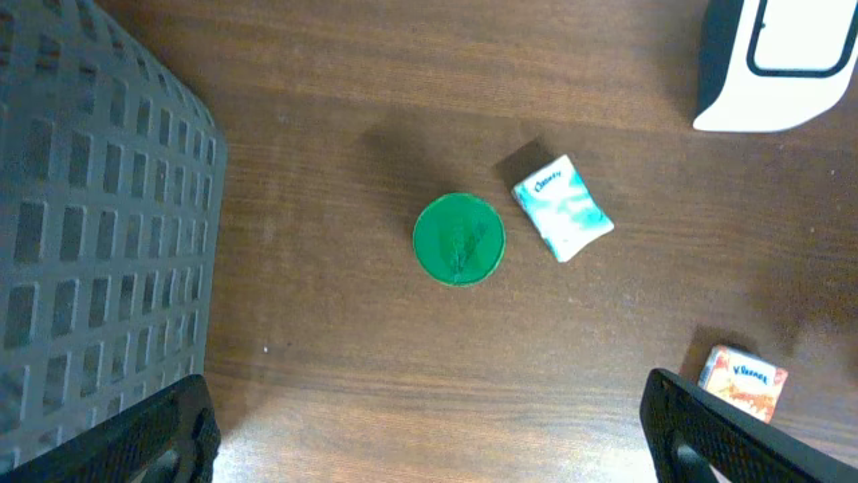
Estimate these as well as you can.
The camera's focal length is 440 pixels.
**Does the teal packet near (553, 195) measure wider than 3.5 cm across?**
yes

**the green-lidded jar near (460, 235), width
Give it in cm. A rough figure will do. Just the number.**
6

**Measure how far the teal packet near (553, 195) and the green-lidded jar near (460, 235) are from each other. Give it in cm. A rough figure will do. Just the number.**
10

